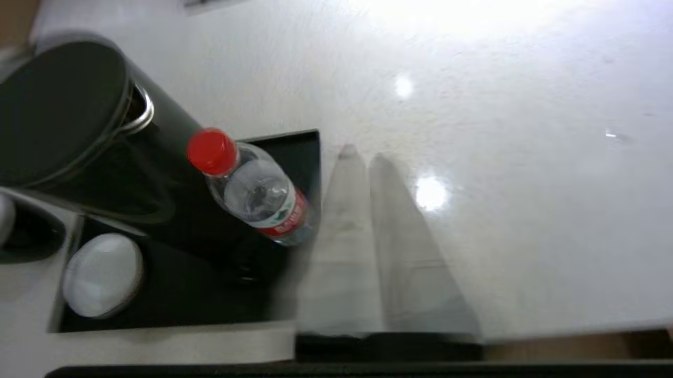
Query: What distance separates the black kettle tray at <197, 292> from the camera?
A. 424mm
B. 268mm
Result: A. 424mm
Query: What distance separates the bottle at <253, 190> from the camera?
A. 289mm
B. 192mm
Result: A. 289mm
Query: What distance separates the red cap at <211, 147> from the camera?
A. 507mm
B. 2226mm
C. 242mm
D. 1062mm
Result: C. 242mm
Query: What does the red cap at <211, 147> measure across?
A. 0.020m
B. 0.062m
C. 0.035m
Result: C. 0.035m
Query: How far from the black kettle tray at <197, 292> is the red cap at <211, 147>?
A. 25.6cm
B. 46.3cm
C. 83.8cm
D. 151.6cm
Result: A. 25.6cm
